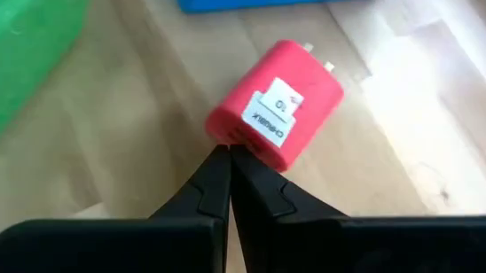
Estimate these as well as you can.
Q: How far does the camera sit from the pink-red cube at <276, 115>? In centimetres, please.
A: 9.8
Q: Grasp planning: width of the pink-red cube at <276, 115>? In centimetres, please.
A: 4.2
